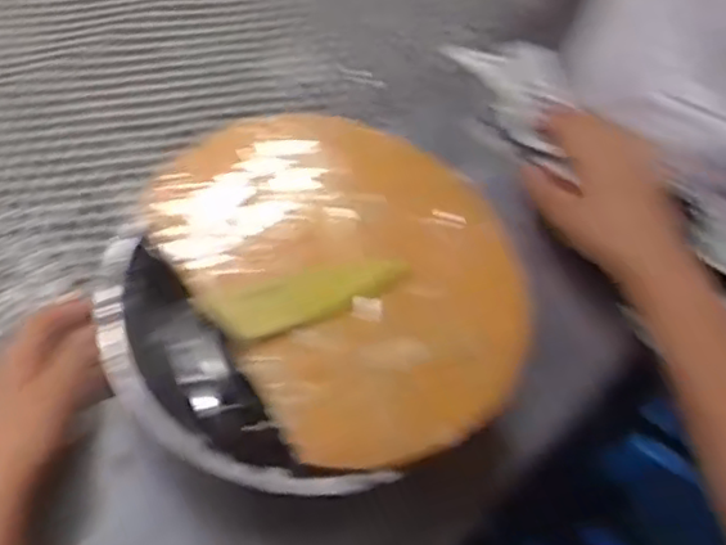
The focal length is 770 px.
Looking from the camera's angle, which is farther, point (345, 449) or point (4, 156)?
point (4, 156)

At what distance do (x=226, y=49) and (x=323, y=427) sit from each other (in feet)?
1.317

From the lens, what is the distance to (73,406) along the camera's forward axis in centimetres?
42.7

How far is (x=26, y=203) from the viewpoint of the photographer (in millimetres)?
570

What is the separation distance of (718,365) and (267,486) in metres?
0.294

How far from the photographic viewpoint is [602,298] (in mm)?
606

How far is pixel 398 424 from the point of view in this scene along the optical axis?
454 mm

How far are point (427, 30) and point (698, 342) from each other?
0.354 meters

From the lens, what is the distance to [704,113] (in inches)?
25.03

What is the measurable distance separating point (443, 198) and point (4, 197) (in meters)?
0.335

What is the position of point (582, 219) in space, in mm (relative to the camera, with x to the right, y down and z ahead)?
(146, -41, 602)

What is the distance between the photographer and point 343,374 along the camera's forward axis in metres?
0.461

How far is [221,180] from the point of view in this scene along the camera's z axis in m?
0.554

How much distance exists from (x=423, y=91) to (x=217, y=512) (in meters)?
0.401

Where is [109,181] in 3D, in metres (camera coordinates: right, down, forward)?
(-0.206, -0.073, 0.599)

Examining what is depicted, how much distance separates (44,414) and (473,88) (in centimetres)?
44.6

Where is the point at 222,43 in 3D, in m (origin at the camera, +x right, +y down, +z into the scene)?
(-0.132, -0.216, 0.702)

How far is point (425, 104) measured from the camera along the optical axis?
0.690 m

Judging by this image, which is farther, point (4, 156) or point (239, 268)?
point (4, 156)

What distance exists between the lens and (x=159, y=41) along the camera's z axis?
0.682 m
